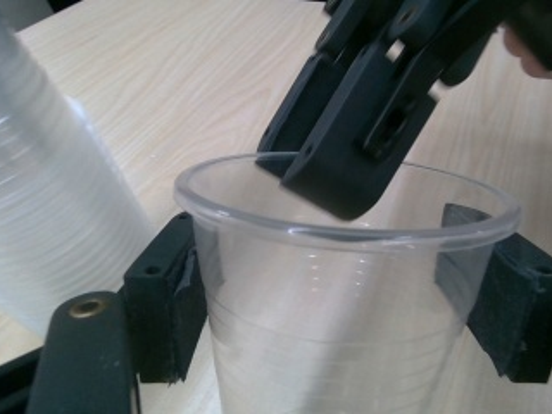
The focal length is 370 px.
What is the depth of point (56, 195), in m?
0.124
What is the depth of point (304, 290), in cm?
6.4
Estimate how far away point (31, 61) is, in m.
0.119
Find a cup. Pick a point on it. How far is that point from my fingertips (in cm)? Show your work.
Where the fingertips would meet: pixel (325, 228), depth ~ 11.2 cm
Cup: pixel (344, 297), depth ~ 6.3 cm
Forward = object depth - fingertip depth = 6.3 - 11.2 = -4.9 cm
Right of the fingertips ~ -0.2 cm
Down from the fingertips ~ 0.9 cm
Distance = sqrt(forward**2 + right**2 + down**2) = sqrt((-4.9)**2 + (-0.2)**2 + 0.9**2) = 5.0 cm
